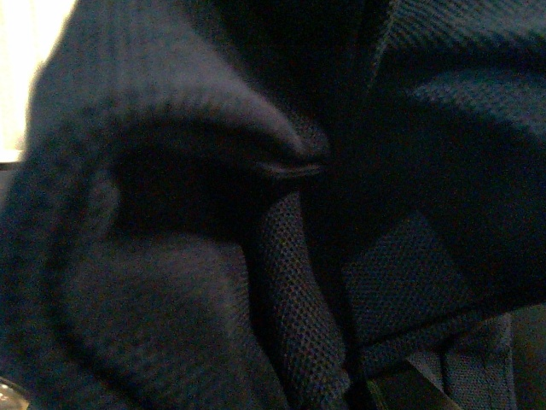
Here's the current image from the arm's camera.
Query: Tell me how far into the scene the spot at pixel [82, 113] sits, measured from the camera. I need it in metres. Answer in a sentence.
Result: The estimated depth of the spot at pixel [82, 113] from the camera is 0.044 m.
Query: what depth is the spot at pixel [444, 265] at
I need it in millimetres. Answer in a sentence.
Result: Relative to the camera, the spot at pixel [444, 265] sits at a depth of 69 mm.
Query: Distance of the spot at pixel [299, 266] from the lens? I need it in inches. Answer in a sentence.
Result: Looking through the camera, the spot at pixel [299, 266] is about 2.6 in away.
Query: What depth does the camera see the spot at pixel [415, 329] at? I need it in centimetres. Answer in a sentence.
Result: Along the camera's viewing axis, the spot at pixel [415, 329] is 6.8 cm out.
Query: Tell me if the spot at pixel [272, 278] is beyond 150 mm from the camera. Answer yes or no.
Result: no
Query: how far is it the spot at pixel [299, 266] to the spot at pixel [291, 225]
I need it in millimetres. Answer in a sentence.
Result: A string stretched from the spot at pixel [299, 266] to the spot at pixel [291, 225] would measure 8 mm.
